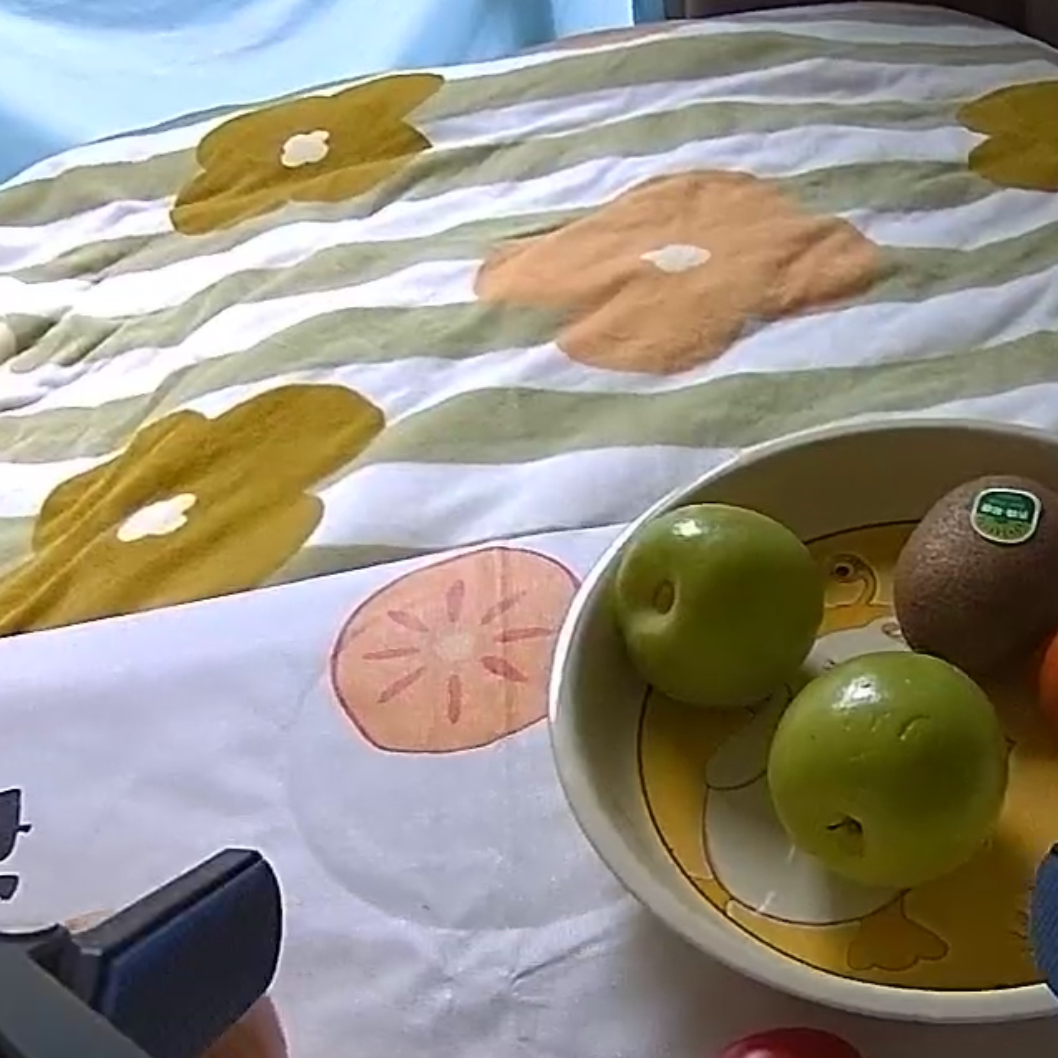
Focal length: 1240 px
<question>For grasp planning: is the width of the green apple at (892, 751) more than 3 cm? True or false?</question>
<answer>true</answer>
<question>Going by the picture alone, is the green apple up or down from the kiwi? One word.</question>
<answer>down</answer>
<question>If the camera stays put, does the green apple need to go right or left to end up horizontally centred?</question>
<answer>left</answer>
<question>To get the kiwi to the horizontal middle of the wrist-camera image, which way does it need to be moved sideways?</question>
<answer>left</answer>
